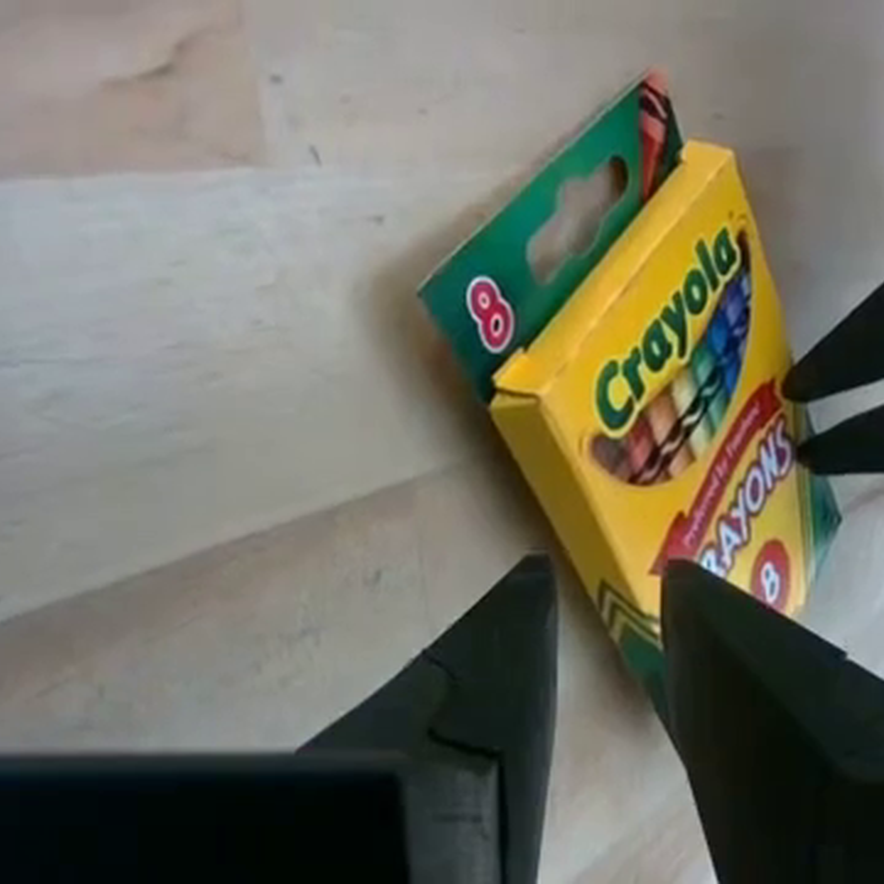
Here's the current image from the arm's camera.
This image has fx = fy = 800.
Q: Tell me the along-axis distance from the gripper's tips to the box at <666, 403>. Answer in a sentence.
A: The approach depth from the fingertips to the box at <666, 403> is about 1.4 inches.
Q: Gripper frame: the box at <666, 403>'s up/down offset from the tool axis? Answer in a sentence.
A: The gripper's vertical error to the box at <666, 403>, expressed in its own frame, is 0.6 inches up.
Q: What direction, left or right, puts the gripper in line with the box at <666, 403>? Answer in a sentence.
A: With the gripper as reference, the box at <666, 403> sits to the right.
